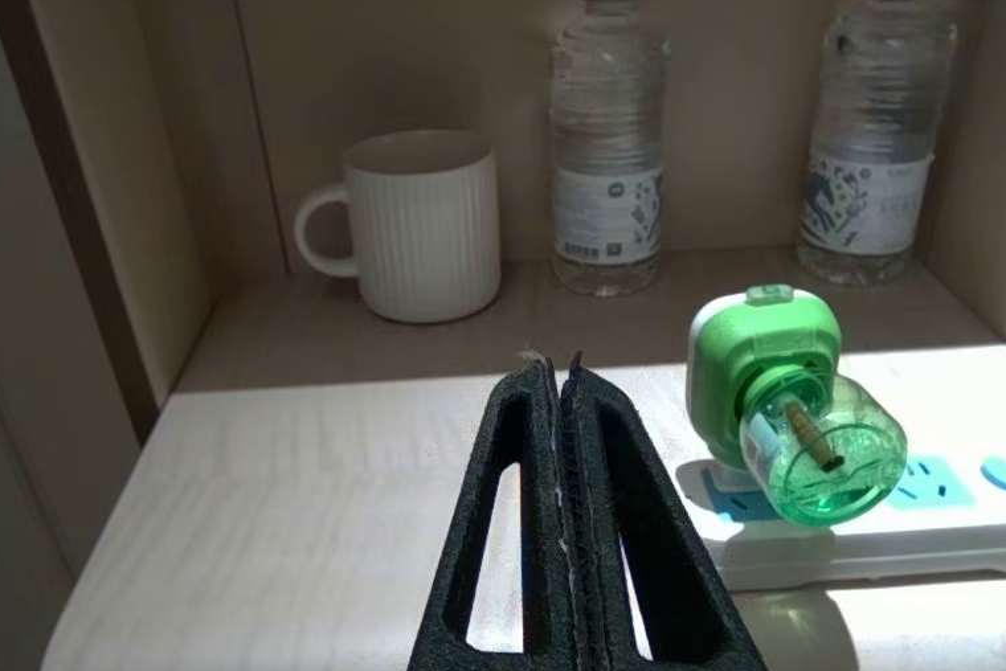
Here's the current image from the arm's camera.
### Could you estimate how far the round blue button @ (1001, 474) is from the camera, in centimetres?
33.4cm

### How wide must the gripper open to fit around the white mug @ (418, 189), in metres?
0.126m

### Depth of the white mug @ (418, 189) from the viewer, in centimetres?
48.2cm

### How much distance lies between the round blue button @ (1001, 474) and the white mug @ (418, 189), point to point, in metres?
0.319m

